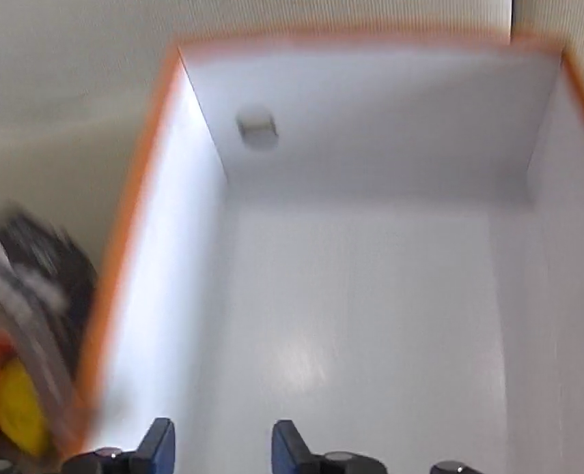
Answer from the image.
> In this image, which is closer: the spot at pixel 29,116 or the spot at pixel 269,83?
the spot at pixel 269,83
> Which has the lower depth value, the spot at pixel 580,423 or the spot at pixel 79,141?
the spot at pixel 580,423
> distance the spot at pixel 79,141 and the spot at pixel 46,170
3.9cm
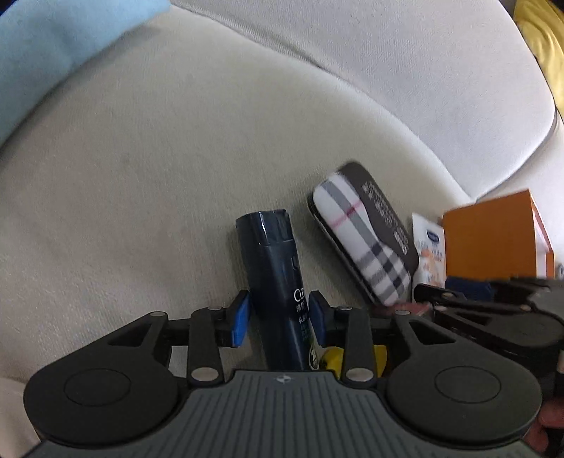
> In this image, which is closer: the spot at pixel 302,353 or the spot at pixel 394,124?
the spot at pixel 302,353
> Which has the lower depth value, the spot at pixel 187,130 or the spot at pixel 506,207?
the spot at pixel 187,130
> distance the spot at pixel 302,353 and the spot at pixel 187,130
16.0cm
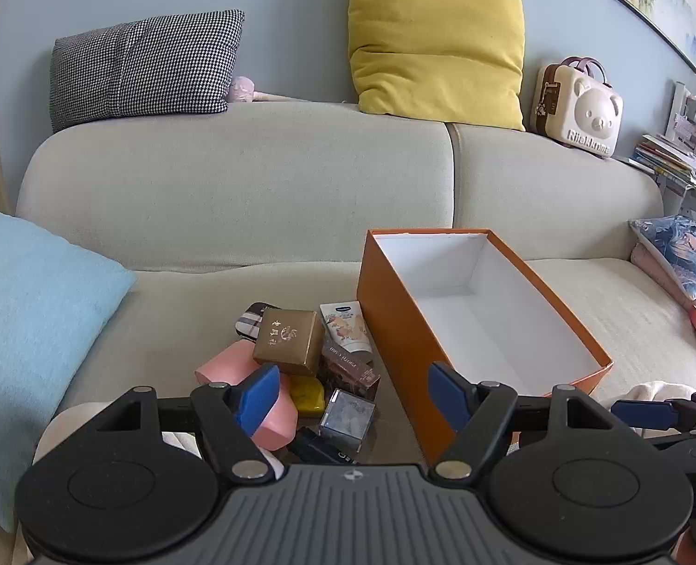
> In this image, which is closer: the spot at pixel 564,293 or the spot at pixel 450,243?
the spot at pixel 450,243
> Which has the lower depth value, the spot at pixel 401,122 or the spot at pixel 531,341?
the spot at pixel 531,341
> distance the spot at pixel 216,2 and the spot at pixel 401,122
48.2cm
